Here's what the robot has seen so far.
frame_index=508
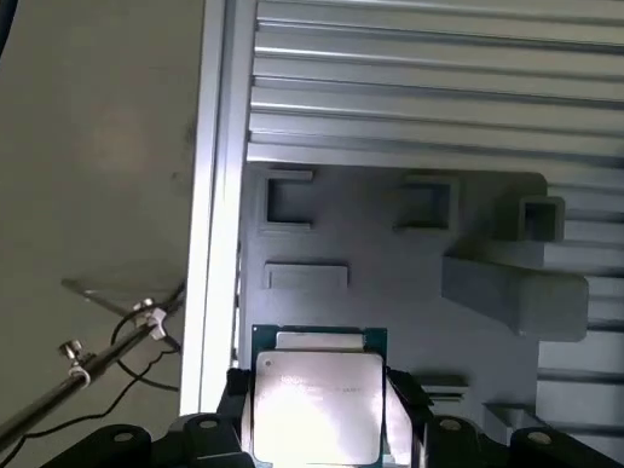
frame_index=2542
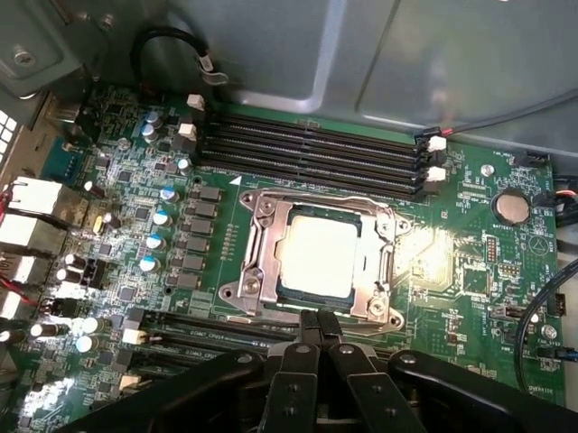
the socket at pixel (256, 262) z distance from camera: 0.196 m
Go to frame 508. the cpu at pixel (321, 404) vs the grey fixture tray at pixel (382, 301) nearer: the cpu
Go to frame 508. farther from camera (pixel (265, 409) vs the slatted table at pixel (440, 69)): the slatted table at pixel (440, 69)
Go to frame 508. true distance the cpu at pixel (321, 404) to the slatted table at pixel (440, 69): 0.283 m
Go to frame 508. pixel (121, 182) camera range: 1.206 m
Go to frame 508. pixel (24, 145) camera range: 1.202 m
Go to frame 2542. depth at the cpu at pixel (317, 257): 0.196 m
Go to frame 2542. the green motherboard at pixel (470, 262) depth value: 0.207 m
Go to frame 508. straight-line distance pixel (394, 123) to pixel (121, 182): 1.022 m
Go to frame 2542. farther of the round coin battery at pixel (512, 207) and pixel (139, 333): the round coin battery at pixel (512, 207)
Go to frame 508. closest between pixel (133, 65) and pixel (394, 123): pixel (394, 123)
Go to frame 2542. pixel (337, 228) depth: 0.202 m
